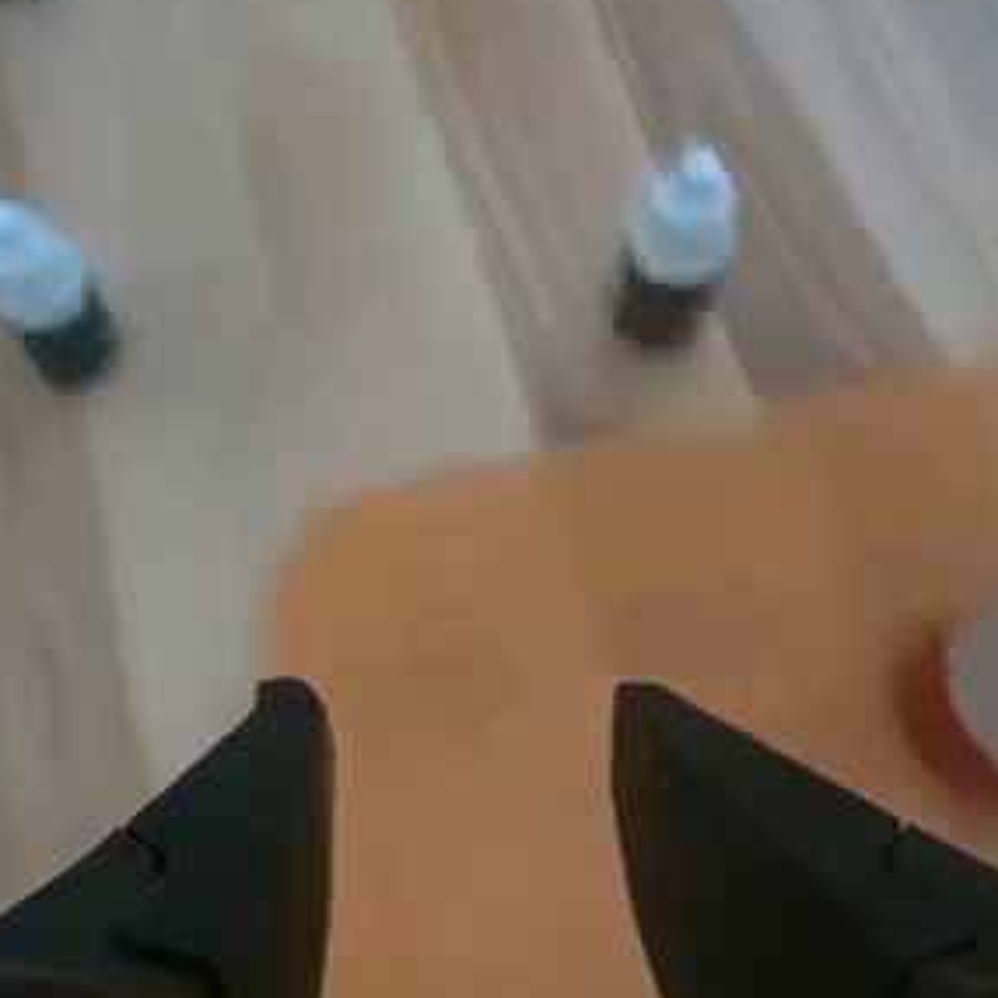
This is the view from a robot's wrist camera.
Q1. Which side of the image should the white cap near (684, 218) move toward to become horizontally centred?
A1. left

Q2. Hey, can you tell me if the white cap near (684, 218) is narrower than 0.8 cm?
A2. no

